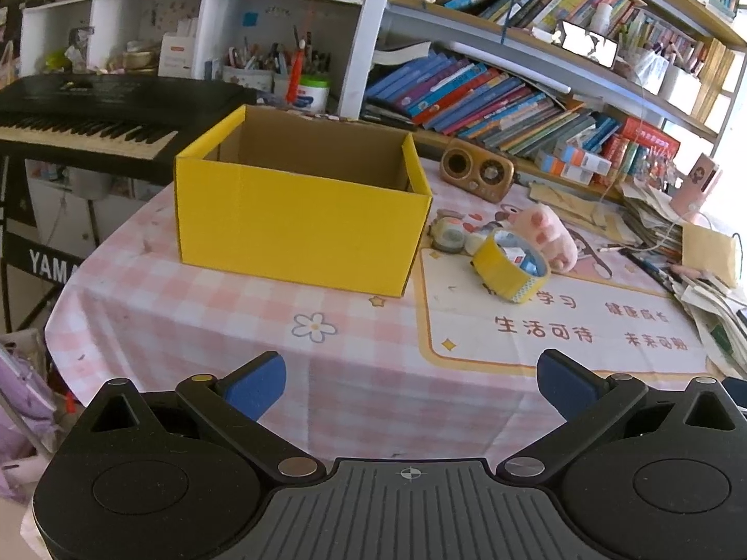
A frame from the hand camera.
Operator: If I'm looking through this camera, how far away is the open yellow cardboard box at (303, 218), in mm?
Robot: about 339 mm
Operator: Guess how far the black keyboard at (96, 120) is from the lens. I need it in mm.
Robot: about 559 mm
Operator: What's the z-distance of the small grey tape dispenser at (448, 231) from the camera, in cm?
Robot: about 49.3 cm
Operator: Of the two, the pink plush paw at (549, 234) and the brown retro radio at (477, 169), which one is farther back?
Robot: the brown retro radio
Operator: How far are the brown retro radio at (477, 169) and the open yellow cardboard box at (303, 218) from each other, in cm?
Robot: about 43.1 cm
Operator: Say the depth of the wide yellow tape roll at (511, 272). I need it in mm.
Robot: about 431 mm
